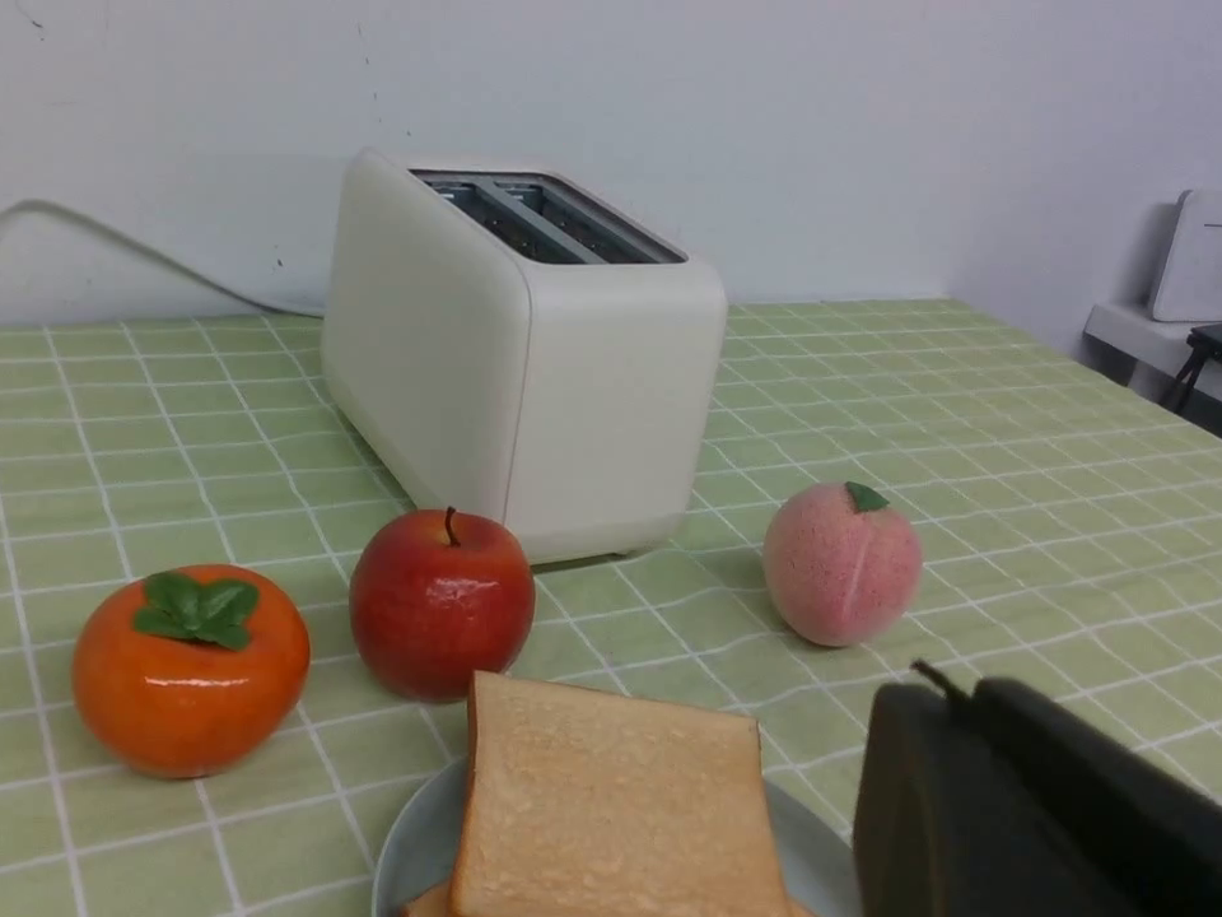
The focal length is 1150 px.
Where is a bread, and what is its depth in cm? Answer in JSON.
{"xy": [618, 825], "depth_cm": 39.3}
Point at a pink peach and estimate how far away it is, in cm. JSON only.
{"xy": [843, 543], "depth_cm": 54.1}
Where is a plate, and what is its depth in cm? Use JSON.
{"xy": [419, 848], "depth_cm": 40.1}
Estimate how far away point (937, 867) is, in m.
0.087
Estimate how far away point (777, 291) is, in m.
1.061
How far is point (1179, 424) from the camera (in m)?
0.959
